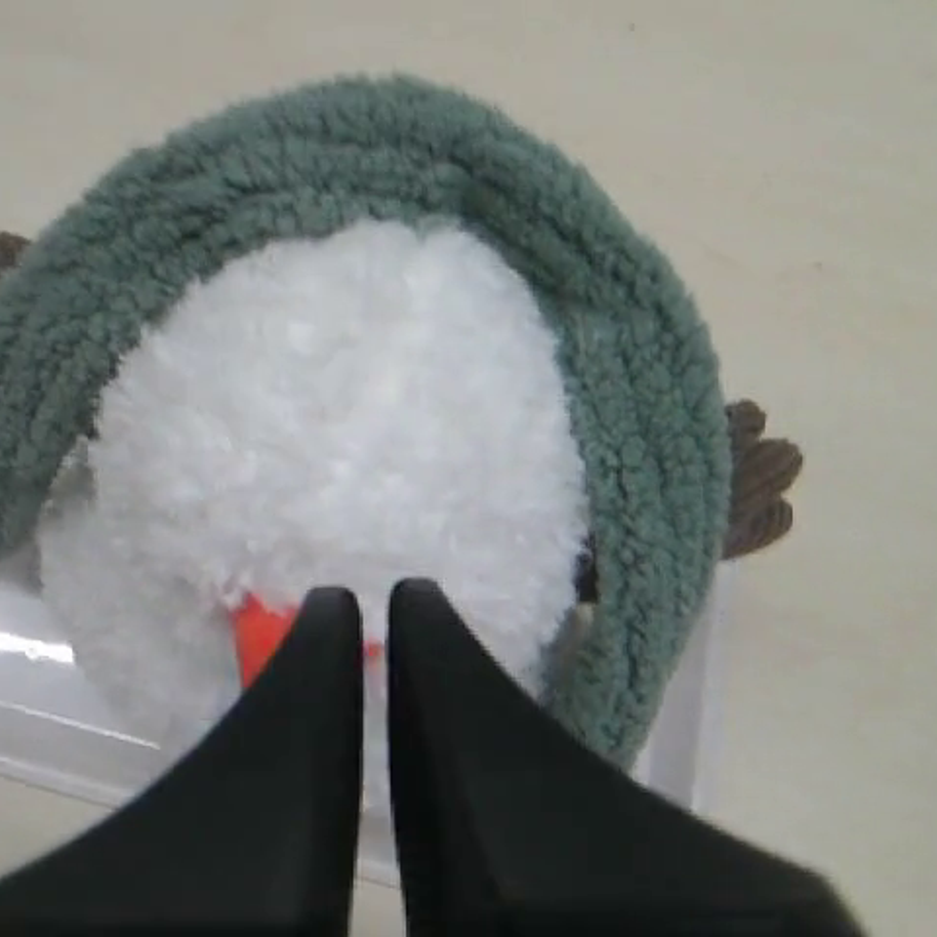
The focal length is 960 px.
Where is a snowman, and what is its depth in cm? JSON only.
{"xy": [348, 340], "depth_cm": 17.7}
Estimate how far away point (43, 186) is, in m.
0.400
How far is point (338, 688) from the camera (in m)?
0.089
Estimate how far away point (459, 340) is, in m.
0.182
